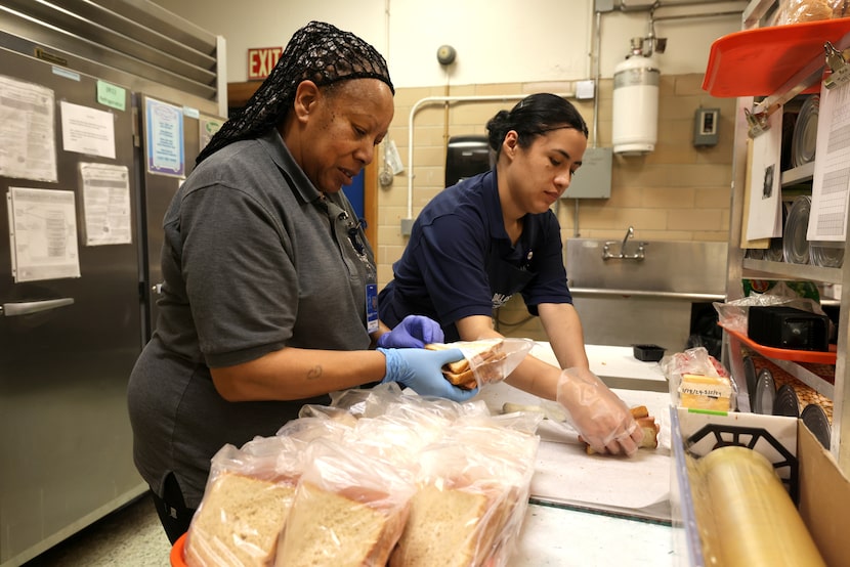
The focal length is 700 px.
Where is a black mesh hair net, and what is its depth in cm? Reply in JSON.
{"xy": [298, 67], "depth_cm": 123.8}
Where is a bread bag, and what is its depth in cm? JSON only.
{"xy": [344, 510], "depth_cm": 86.6}
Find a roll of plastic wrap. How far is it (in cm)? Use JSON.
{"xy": [751, 513], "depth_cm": 98.2}
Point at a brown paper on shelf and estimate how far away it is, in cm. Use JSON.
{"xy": [747, 205], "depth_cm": 183.1}
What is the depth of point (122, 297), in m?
2.373
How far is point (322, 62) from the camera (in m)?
1.217
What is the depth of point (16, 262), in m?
1.967
